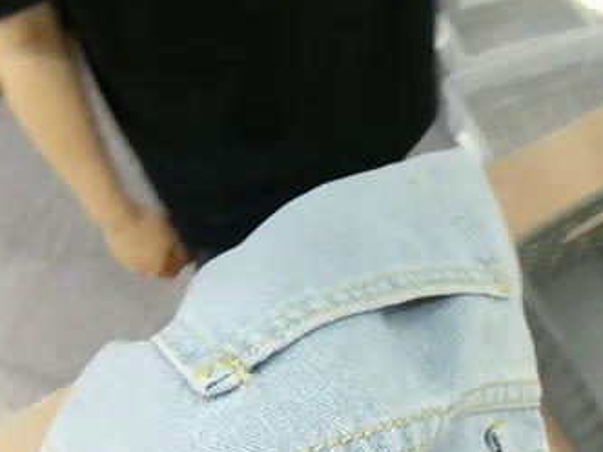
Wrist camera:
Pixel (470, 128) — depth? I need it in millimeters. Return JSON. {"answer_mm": 1531}
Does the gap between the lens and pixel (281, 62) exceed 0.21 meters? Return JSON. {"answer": true}
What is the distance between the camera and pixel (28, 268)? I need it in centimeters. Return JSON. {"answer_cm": 168.4}
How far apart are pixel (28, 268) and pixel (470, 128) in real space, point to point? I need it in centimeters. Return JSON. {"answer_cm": 120.2}
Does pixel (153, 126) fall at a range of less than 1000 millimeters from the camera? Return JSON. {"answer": true}
